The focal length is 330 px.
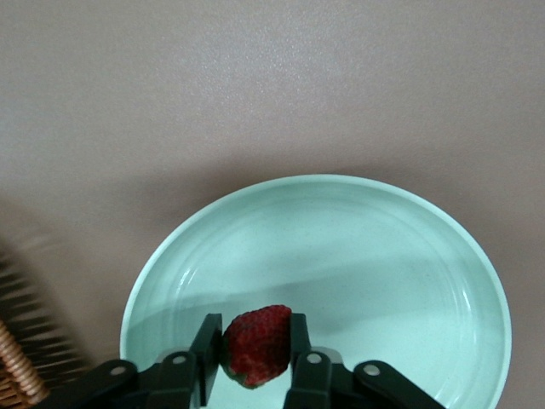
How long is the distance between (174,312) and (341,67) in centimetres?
15.1

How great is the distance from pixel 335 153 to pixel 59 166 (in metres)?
0.142

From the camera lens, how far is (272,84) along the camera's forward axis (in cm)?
15.8

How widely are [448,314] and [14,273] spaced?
0.784 ft

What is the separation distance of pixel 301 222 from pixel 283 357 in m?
0.064

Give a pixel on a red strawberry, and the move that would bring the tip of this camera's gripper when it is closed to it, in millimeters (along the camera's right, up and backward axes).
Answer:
[256,345], offset (3, 6, 29)

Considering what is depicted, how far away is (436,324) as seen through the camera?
180 millimetres

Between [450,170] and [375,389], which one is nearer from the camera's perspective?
[375,389]

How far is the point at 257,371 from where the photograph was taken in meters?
0.134

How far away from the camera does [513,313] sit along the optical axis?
187mm

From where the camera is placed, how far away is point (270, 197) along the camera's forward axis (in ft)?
0.519

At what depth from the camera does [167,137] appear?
0.540ft

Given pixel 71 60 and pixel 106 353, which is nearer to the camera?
pixel 71 60

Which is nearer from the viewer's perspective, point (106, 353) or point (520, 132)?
point (520, 132)

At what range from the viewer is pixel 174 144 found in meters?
0.165

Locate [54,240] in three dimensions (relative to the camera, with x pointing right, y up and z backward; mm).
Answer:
(-120, -18, -177)

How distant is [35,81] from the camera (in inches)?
6.24

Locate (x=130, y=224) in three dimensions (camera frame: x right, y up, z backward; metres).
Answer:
(-0.077, -0.009, -0.175)
